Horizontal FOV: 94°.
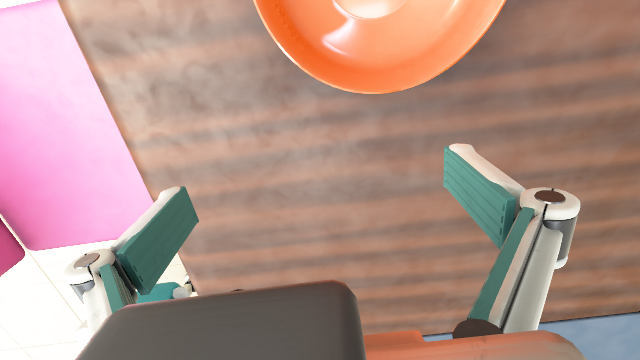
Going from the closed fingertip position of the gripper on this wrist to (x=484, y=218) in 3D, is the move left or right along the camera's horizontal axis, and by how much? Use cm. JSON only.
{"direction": "right", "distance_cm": 7.3}

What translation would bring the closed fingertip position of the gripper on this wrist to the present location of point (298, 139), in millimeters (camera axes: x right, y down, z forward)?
(-19, -45, 141)

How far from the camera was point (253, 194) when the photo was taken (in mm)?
343

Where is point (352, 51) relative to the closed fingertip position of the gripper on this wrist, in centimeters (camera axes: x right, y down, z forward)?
(3.1, -11.4, 8.9)

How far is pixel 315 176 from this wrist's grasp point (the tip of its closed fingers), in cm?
16.0

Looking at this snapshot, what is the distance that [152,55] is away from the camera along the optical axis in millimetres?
278

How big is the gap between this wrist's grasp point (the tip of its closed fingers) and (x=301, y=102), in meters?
0.15

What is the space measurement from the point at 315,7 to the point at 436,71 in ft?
0.37

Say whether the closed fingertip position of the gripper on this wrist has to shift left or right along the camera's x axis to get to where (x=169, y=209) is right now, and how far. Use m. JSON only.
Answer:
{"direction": "left", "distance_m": 0.073}

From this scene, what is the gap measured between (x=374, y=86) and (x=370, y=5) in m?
0.07

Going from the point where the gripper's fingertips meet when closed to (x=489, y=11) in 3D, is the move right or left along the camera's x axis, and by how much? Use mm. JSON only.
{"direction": "right", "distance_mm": 128}

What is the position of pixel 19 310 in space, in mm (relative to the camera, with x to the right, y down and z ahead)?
(-1506, 654, 1515)

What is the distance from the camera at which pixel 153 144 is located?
31.6 centimetres

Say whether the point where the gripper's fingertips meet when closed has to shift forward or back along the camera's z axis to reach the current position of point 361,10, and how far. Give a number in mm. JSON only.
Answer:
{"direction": "forward", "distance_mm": 83}

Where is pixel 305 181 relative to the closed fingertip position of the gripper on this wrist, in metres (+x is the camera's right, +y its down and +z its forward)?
(-0.013, -0.001, 0.163)

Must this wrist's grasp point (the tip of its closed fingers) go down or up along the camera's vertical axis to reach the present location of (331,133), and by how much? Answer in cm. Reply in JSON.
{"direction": "up", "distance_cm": 5.1}

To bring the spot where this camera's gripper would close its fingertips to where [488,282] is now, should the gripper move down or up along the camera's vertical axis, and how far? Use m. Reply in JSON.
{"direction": "down", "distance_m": 0.024}

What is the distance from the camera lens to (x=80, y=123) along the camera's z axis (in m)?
0.60

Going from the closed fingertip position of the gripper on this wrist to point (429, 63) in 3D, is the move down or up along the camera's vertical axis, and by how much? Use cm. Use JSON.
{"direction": "up", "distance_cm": 9.7}

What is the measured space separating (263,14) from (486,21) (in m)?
0.16
